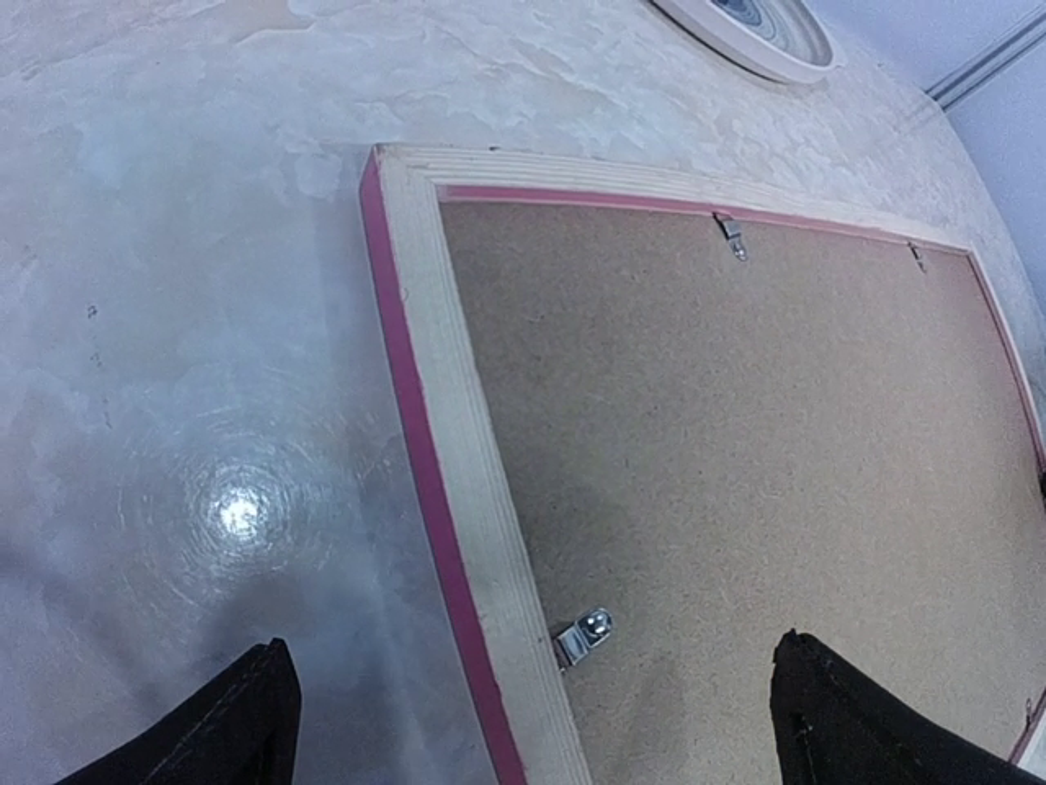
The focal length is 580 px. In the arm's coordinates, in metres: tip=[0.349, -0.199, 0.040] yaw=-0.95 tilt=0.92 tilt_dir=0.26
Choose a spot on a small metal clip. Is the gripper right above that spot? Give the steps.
Small metal clip: at (584, 635)
Going straight down, the gripper lands at: (499, 672)
Error right in the picture ≈ 0.025 m
Error up in the picture ≈ 0.007 m
Picture right, in the arm's axes = (cos(yaw), sin(yaw)) = (cos(-0.95), sin(-0.95)) = (0.582, -0.813)
Picture up, in the arm's axes = (-sin(yaw), cos(yaw)) = (0.813, 0.582)
Move = error right · picture right + error up · picture up = 0.025 · (0.582, -0.813) + 0.007 · (0.813, 0.582) = (0.020, -0.016) m
New position = tip + move = (0.349, -0.199) + (0.020, -0.016) = (0.369, -0.215) m
Distance to move = √(0.020² + (-0.016)²) = 0.026 m
Lined up (within 0.02 m)? 0.026 ≥ 0.02, so no
